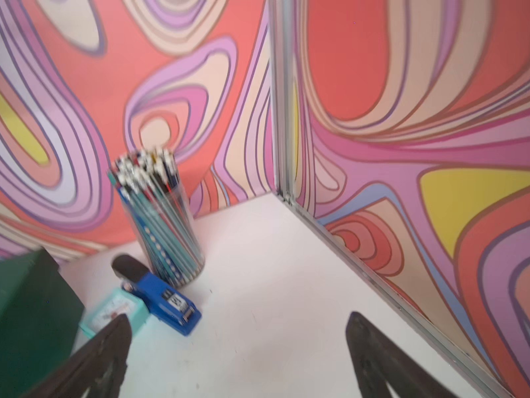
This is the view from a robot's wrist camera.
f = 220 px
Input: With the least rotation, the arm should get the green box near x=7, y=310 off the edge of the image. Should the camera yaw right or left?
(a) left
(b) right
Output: (b)
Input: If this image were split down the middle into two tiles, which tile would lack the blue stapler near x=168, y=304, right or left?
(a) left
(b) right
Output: (b)
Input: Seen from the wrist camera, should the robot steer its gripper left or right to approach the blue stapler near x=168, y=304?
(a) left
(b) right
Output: (a)
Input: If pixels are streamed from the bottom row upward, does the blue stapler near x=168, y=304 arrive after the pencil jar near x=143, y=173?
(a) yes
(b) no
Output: (b)
